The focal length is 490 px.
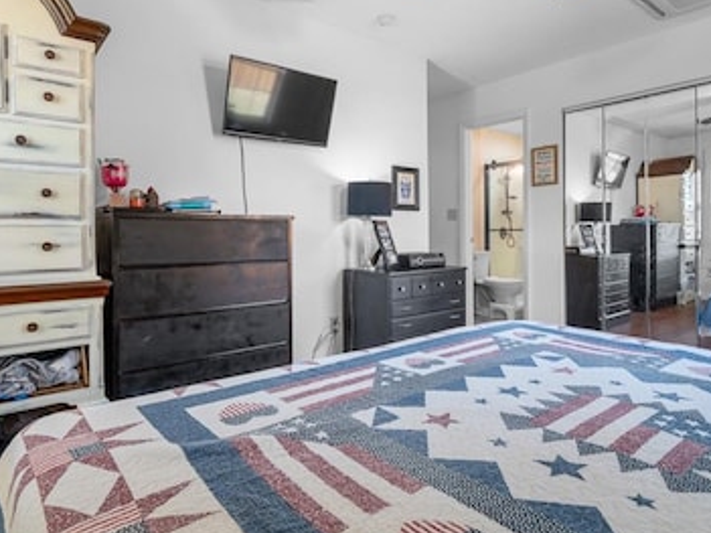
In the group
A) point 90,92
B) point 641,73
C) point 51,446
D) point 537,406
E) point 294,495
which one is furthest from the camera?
point 641,73

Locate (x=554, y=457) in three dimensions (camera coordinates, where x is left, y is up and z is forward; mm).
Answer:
(-383, -367, 992)

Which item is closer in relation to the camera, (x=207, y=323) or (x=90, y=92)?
(x=90, y=92)

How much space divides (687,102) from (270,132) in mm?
2984

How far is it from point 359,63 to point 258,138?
1111 millimetres

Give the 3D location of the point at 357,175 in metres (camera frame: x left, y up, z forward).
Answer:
(-0.01, 0.70, 3.69)

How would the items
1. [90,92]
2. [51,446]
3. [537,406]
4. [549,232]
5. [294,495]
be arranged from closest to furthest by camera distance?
[294,495] < [51,446] < [537,406] < [90,92] < [549,232]

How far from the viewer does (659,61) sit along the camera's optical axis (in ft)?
11.9

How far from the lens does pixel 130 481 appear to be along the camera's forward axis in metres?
0.86

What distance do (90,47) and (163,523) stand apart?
206cm

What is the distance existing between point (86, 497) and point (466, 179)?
4.63m

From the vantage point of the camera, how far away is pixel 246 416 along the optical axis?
120cm

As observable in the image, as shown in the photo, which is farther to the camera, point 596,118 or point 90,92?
point 596,118

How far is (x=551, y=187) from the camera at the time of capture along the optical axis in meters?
4.33

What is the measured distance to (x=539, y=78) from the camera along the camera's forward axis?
4372 mm

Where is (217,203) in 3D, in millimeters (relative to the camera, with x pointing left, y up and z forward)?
(837, 385, 2925)

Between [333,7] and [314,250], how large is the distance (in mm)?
1614

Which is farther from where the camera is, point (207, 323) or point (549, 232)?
point (549, 232)

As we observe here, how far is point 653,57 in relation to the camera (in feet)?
12.0

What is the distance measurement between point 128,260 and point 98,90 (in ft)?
3.24

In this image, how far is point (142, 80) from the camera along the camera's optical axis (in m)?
2.62

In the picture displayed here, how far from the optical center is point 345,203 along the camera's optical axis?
3612mm

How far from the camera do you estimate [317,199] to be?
3437mm
